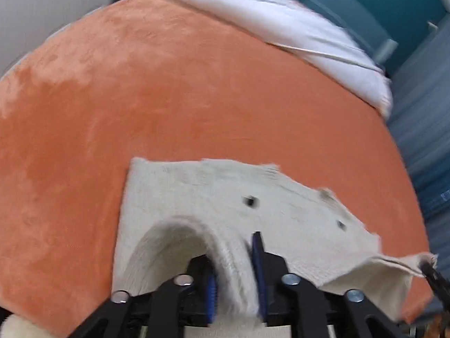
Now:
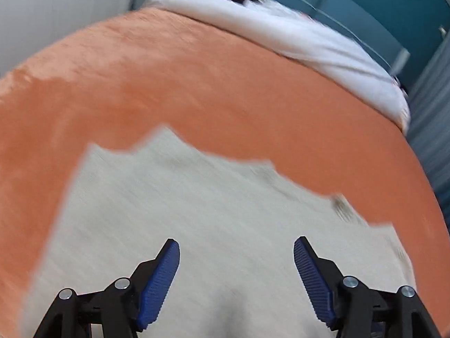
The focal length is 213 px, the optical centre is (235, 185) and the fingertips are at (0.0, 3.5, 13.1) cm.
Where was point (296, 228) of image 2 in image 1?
[295, 220]
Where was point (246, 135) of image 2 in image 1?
[251, 136]
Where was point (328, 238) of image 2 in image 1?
[319, 227]
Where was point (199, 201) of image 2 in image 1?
[226, 202]
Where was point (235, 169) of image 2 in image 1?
[248, 170]
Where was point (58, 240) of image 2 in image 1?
[125, 250]
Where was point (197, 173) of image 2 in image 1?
[224, 178]
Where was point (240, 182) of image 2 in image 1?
[252, 182]
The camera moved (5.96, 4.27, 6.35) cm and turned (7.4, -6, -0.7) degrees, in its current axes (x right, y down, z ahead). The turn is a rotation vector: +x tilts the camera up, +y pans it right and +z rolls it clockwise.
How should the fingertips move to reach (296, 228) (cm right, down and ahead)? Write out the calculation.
Same point in image 1: (295, 220)
Lens distortion: small
Corrected for the turn = (295, 220) rotated by (-7.4, 6, 0.7) degrees = (322, 252)
Shift in x = 322 - 296 = 26 px
Pixels from centre = 322 - 235 = 87 px
Depth = (focal length * move right - pixels from centre * move ahead) / shift = (213 * 5.96 - 87 * 6.35) / 26 = (1269.48 - 552.45) / 26 = 717.03 / 26 = 27.6 cm
Right of the camera ≈ 8.2 cm
Down from the camera ≈ 5.8 cm
From the fingertips = (right, down, depth) - fingertips = (8.2, 5.8, 27.6) - (0.0, 3.5, 13.1) = (8.2, 2.3, 14.5) cm
Is that point where the fingertips would close? no
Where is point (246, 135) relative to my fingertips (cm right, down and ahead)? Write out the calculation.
Same point in image 1: (251, 136)
Lens distortion: small
Corrected for the turn = (251, 136) rotated by (-7.4, 6, 0.7) degrees = (274, 164)
Shift in y = 164 - 135 = 29 px
Pixels from centre = 164 - 185 = -21 px
Depth = (focal length * move down - pixels from centre * move ahead) / shift = (213 * 4.27 - (-21) * 6.35) / 29 = (909.51 - (-133.35)) / 29 = 1042.86 / 29 = 36.0 cm
Right of the camera ≈ 1.8 cm
Down from the camera ≈ -8.7 cm
From the fingertips = (right, down, depth) - fingertips = (1.8, -8.7, 36.0) - (0.0, 3.5, 13.1) = (1.8, -12.2, 22.9) cm
Is that point where the fingertips would close? no
